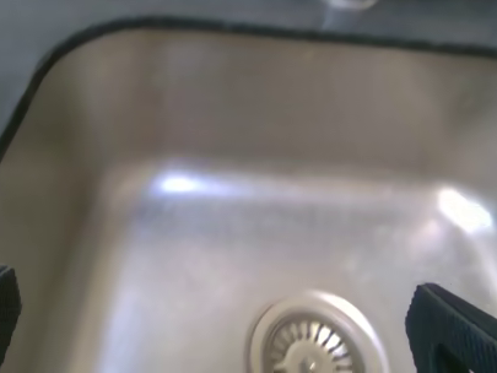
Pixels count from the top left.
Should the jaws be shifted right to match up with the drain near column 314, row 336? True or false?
true

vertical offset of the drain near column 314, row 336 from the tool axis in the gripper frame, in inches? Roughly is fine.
down 9 inches

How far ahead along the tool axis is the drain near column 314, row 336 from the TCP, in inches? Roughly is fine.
6 inches

